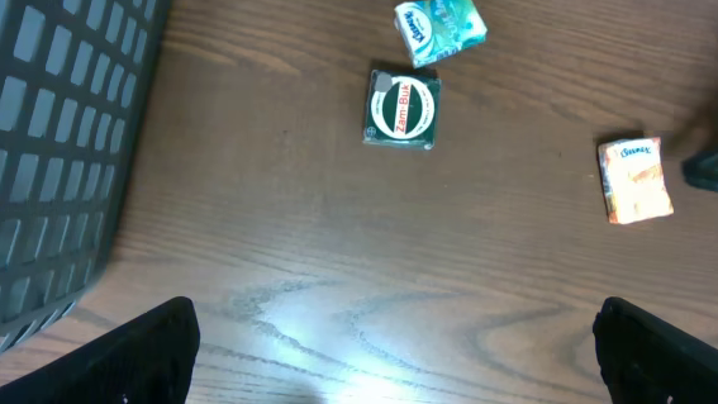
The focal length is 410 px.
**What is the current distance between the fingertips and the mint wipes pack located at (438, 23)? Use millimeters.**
313 mm

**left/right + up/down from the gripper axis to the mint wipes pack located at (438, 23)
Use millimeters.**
right by 39 mm, then up by 35 mm

